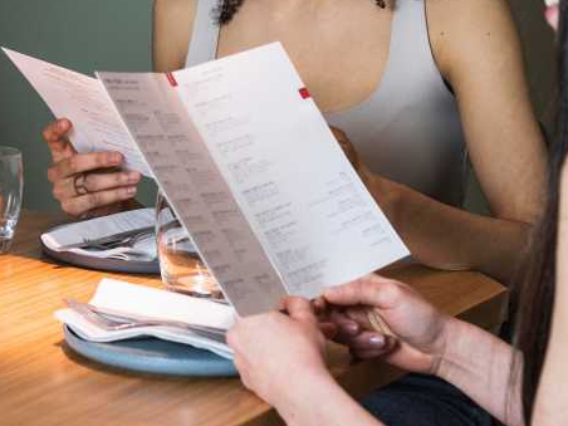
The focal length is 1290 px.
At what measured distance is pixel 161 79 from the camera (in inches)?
59.2

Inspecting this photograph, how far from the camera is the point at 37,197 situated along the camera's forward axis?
373cm

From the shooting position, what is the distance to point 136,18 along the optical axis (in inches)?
138

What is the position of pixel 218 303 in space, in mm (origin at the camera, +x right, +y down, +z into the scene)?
(-75, 103, 1464)

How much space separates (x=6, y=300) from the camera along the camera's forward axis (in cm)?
155

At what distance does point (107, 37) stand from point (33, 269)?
6.36ft

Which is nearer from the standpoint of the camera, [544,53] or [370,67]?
[370,67]

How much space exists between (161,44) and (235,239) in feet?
3.57

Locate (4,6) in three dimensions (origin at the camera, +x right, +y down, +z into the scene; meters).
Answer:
(-0.80, -0.59, 3.66)

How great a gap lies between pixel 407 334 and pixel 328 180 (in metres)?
0.22

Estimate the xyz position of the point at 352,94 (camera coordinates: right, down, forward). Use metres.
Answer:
(0.12, -0.20, 2.21)

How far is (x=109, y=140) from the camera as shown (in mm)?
1868

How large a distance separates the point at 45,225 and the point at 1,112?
1823mm

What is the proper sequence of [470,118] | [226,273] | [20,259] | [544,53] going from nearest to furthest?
[226,273] < [20,259] < [470,118] < [544,53]

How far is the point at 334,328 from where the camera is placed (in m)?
1.37

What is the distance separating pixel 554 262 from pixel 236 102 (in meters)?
0.49

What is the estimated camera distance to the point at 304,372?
47.6 inches

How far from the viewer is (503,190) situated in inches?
80.5

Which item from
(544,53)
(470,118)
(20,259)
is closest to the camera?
(20,259)

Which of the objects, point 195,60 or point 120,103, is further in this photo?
point 195,60

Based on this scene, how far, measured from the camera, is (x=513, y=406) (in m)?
1.42

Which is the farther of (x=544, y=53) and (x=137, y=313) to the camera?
(x=544, y=53)

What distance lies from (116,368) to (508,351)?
0.45 metres
